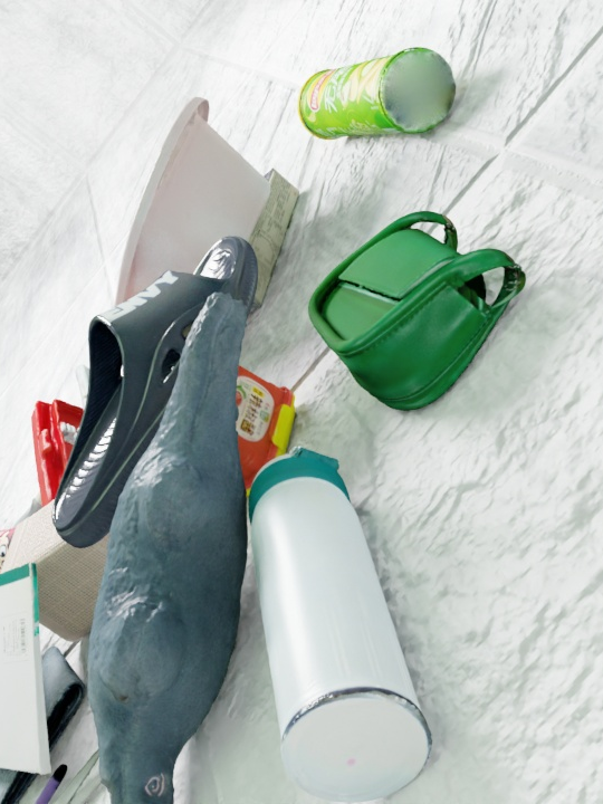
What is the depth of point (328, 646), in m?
0.515
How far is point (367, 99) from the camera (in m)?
0.928
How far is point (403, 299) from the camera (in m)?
0.632
